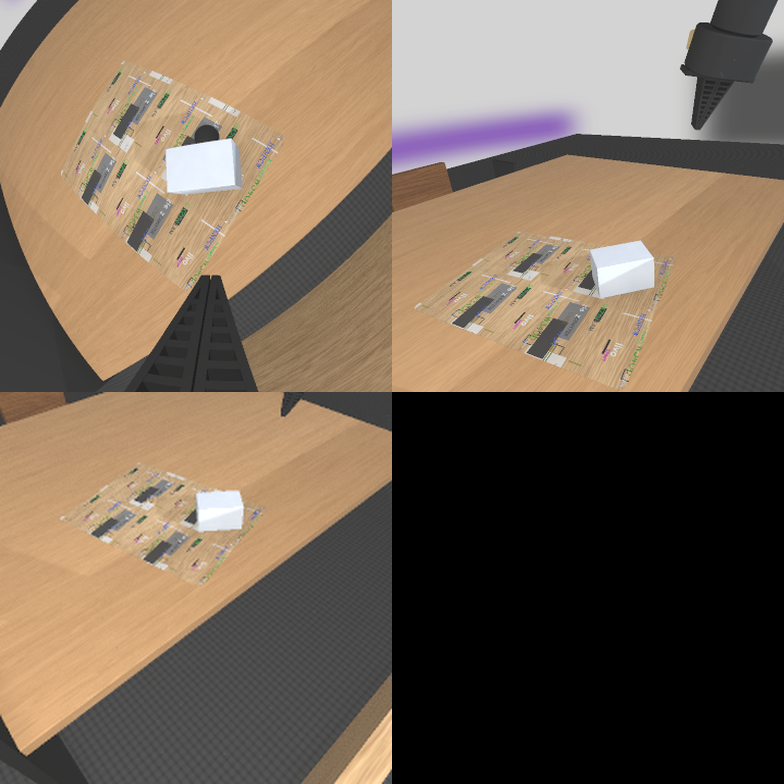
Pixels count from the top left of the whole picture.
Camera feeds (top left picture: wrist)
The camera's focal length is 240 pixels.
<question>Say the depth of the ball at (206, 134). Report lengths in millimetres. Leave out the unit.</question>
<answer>378</answer>
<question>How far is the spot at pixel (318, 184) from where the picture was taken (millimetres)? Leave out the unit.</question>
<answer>350</answer>
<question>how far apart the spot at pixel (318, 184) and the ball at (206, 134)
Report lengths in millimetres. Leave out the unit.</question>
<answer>199</answer>
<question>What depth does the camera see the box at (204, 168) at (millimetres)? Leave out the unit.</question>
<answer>351</answer>
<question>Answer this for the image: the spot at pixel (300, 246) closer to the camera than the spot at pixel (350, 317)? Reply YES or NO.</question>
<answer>NO</answer>
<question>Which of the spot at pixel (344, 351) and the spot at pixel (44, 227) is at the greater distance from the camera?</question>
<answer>spot at pixel (44, 227)</answer>
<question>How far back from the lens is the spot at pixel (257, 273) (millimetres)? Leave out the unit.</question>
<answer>378</answer>
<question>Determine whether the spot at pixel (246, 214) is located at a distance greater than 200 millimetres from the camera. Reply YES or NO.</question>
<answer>YES</answer>
